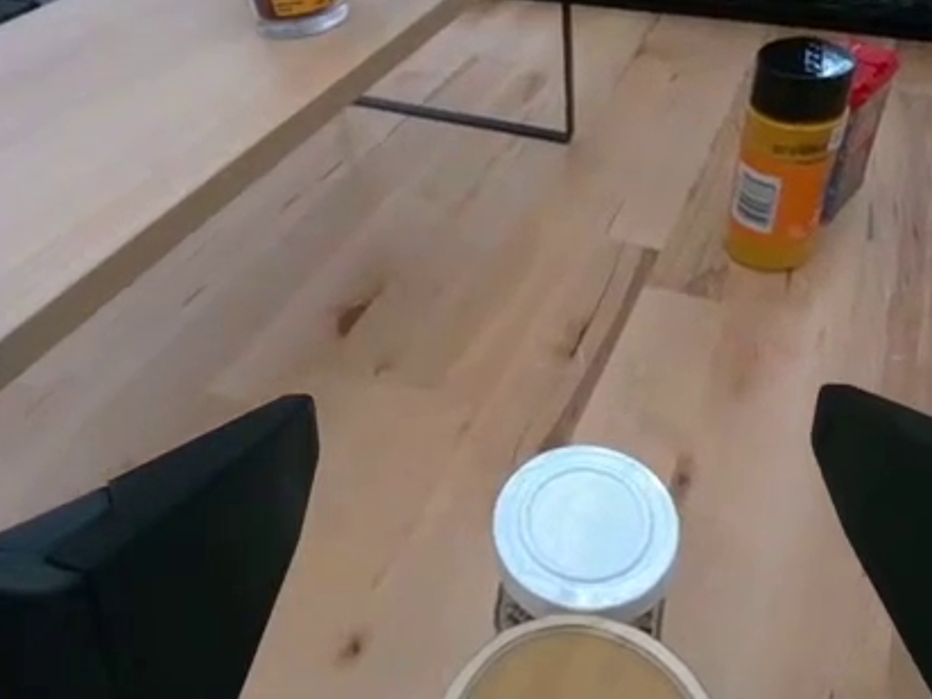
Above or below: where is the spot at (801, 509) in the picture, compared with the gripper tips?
below

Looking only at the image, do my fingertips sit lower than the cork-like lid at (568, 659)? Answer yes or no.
no

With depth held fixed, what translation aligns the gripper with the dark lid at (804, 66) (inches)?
5 inches to the right; 2 inches up

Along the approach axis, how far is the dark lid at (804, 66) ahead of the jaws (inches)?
10 inches

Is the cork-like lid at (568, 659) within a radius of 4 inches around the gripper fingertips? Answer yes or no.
yes

